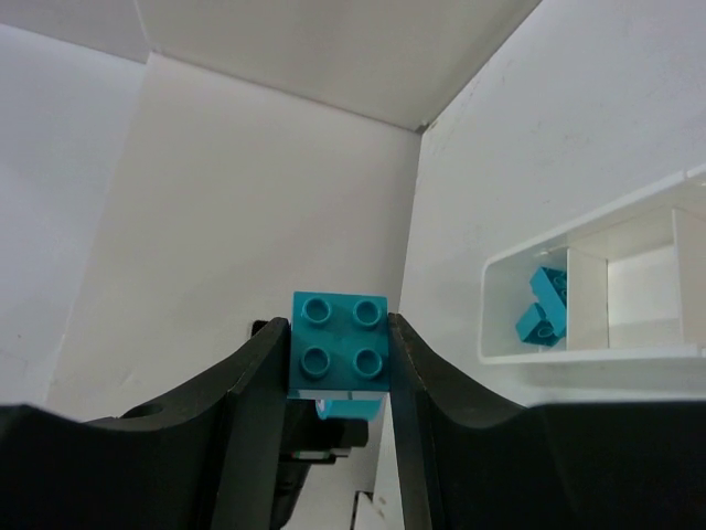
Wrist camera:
(1) Which one's further back, the point at (61,307) or the point at (555,269)?
Solution: point at (61,307)
(2) For the point at (520,337) and the point at (170,16), whose distance to the camera is larger?
Solution: point at (170,16)
(3) How far is the point at (555,269) to the point at (61,307) (meters)? A rough figure will do.
Solution: 0.78
(4) Measure the point at (399,433) to the point at (520,337), straight line. (Unit: meters) A rough figure will do.
Solution: 0.30
(5) Along the viewing direction, how far away is the point at (399,433) (meters)? A rough figure will do.
Solution: 0.11
(6) Find the depth of the point at (39,266). (Unit: meters) A rough figure will do.
Solution: 0.75
(7) What's the camera depth reading for the point at (172,20) (meters)? A rough figure will do.
Solution: 0.72
